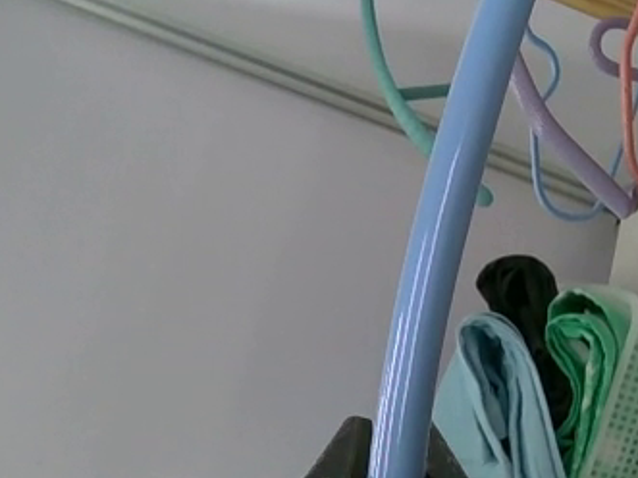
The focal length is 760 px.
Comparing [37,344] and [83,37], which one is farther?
[83,37]

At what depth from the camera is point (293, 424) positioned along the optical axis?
0.973m

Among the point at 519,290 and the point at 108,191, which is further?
the point at 108,191

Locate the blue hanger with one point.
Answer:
[457,141]

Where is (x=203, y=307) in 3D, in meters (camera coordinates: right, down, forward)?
(-0.147, 0.090, 0.993)

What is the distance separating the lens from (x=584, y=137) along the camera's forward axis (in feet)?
3.305

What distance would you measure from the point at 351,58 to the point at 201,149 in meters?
0.232

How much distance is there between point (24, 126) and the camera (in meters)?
1.015

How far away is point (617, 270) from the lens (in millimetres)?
1009

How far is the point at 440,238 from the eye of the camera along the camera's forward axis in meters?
0.091

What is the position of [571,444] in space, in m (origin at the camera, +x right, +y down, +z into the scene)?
(0.252, 0.205, 0.716)

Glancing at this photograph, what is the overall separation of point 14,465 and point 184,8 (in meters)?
0.605

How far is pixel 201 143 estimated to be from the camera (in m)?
1.046

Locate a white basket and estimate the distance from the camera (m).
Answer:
[631,430], 0.737 m

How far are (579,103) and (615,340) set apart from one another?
34.6 centimetres

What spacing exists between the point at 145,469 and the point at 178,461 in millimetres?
40

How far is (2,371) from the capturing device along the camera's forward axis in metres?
0.937

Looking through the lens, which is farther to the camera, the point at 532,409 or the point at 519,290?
the point at 519,290

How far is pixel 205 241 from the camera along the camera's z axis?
3.327 feet
